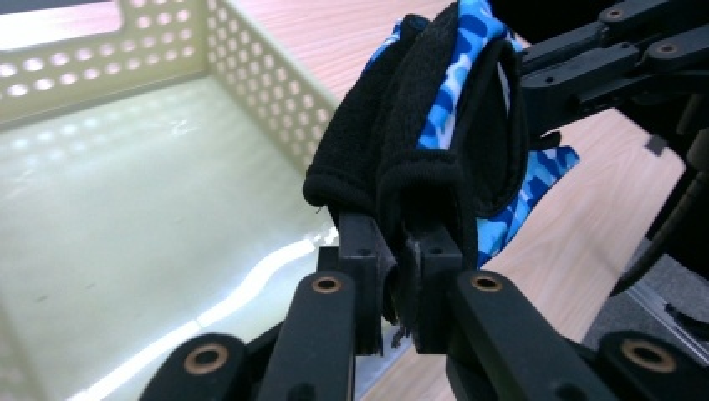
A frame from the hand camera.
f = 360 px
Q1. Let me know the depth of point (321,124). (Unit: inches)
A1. 9.6

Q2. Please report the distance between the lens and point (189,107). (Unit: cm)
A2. 30.0

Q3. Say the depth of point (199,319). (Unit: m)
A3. 0.213

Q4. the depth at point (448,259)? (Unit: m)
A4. 0.074

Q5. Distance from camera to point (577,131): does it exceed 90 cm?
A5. no

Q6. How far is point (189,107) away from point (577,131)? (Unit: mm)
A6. 443

